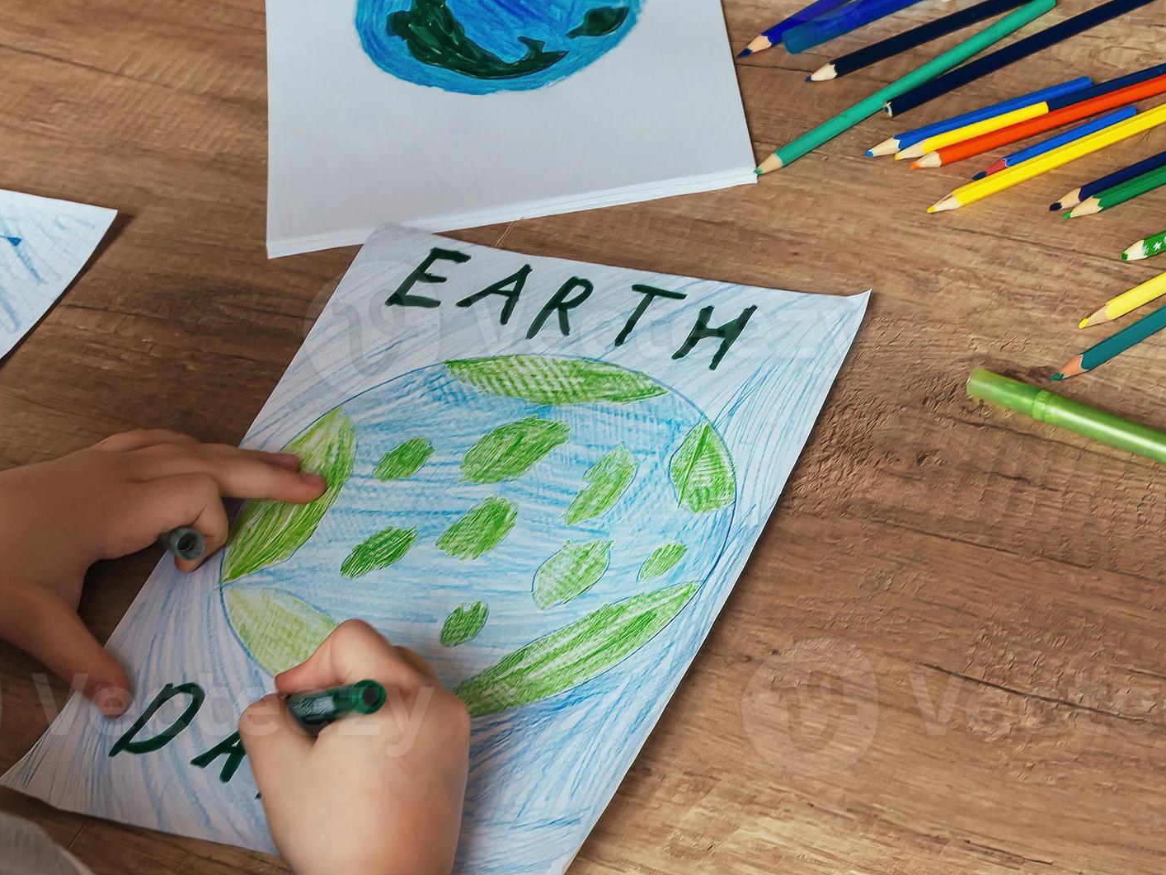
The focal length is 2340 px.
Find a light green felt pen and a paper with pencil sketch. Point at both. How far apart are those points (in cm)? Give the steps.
Light green felt pen: pixel (1160, 449), depth ≈ 85.3 cm
Paper with pencil sketch: pixel (479, 537), depth ≈ 84.6 cm
Offset in the image plane ≈ 24.9 cm
Depth offset = 85.3 − 84.6 = 0.7 cm
Straight-line distance = √(offset in the image plane² + depth offset²) = √(24.9² + 0.7²) = 24.9 cm
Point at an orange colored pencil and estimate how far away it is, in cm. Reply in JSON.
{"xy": [1099, 103], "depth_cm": 97.5}
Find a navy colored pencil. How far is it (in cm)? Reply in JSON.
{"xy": [961, 16], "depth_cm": 101.7}
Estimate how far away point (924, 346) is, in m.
0.901
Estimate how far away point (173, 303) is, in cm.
93.7
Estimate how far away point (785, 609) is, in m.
0.822
